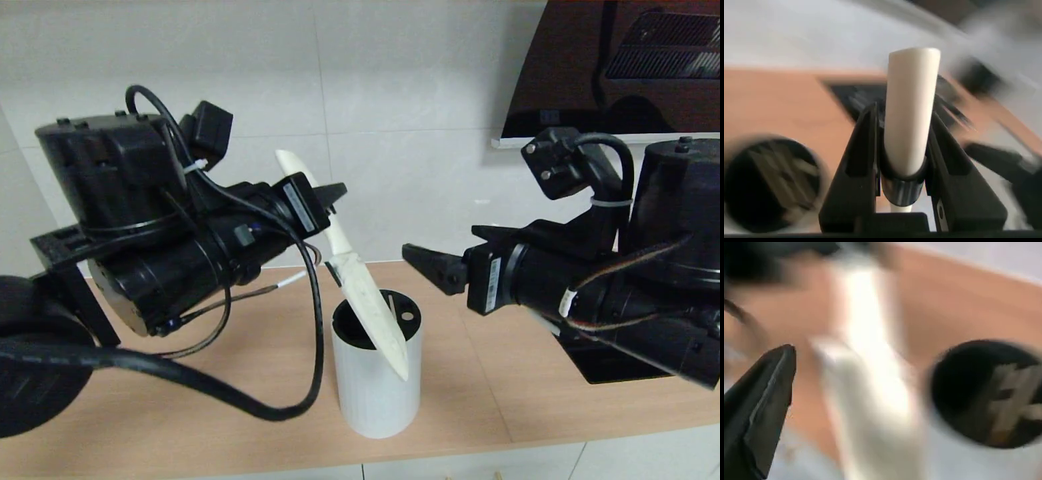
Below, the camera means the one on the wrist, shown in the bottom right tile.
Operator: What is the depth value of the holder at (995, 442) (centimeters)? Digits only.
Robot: 32.8
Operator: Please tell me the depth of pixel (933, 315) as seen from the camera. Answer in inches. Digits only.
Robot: 31.6
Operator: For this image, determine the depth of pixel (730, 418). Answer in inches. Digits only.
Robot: 3.8
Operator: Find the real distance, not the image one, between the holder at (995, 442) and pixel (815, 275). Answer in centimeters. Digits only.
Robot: 82.9
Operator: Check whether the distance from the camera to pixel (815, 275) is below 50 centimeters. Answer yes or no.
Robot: no
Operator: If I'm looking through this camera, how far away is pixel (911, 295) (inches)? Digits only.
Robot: 34.5
